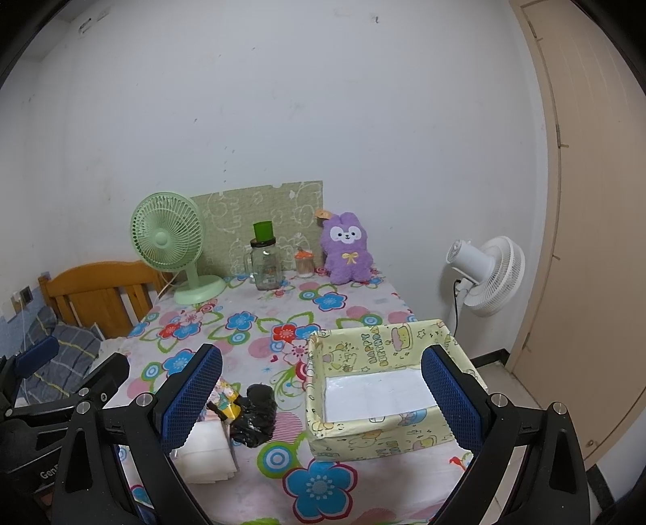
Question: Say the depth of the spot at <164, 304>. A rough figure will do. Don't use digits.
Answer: Twenty-six inches

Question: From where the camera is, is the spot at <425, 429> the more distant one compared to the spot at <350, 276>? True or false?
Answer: False

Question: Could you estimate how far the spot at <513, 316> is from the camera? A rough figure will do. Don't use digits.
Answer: Forty-one inches

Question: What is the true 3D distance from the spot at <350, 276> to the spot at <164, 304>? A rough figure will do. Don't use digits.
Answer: Twenty-two inches

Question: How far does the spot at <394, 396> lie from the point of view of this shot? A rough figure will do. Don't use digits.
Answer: Thirteen inches

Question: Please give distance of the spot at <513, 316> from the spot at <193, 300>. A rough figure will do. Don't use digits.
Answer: Fifty-eight inches

